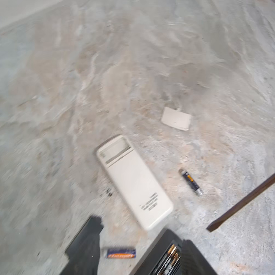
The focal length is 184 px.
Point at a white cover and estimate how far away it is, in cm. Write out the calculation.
Position in the image: (177, 118)
Endpoints: (162, 114), (190, 123)
Size in the image = sqrt((190 - 162)**2 + (123 - 114)**2) = 29 px
Real size ~ 5.3 cm
Distance from the camera = focal length * real size / size in the image = 184 * 5.3 / 29 = 33.6 cm
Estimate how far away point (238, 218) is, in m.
0.274
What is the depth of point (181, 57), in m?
0.386
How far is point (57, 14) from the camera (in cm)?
41.1
